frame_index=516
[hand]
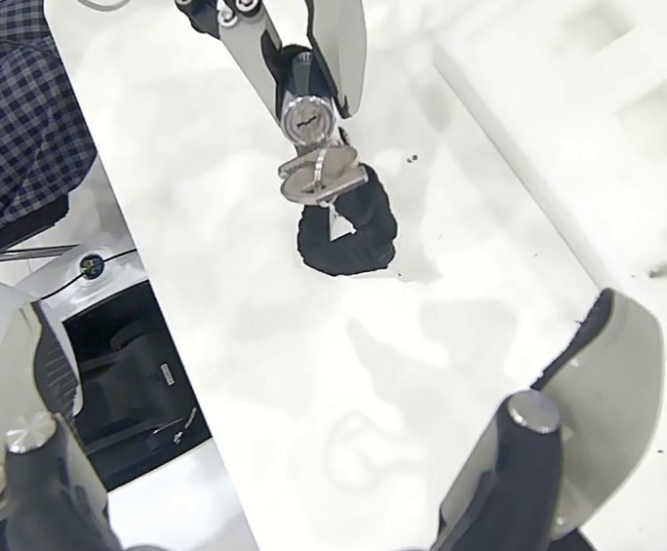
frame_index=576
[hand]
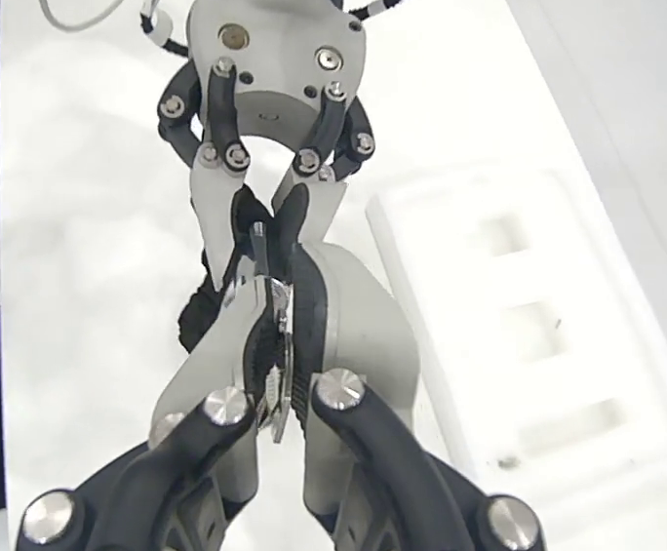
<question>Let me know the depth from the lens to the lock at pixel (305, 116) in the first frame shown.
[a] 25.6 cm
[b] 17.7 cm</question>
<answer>b</answer>
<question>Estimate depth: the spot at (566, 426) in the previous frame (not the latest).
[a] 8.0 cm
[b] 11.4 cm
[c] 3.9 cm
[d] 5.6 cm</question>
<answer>a</answer>
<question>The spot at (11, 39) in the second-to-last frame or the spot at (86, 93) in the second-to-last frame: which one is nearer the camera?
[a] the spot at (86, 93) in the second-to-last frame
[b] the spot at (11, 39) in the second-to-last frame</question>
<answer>a</answer>
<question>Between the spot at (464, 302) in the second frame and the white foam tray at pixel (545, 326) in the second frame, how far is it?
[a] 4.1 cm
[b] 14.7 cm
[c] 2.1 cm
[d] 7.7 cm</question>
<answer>d</answer>
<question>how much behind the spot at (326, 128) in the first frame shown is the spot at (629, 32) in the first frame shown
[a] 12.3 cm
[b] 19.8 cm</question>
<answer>b</answer>
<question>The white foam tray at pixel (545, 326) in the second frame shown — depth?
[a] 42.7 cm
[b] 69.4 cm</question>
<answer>a</answer>
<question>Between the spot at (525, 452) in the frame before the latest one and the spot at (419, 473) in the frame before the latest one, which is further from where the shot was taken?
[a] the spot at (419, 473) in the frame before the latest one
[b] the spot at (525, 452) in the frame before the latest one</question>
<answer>a</answer>
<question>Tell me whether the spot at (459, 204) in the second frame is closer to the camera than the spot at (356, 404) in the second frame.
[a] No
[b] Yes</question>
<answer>a</answer>
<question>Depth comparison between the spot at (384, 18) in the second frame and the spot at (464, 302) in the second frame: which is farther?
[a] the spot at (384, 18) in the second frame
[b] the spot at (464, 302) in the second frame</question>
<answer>a</answer>
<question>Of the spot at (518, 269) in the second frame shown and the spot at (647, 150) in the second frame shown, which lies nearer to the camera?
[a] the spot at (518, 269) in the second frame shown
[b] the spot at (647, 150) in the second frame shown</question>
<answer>a</answer>
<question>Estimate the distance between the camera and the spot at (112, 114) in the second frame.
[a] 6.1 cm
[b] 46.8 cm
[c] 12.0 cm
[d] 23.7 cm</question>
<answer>b</answer>
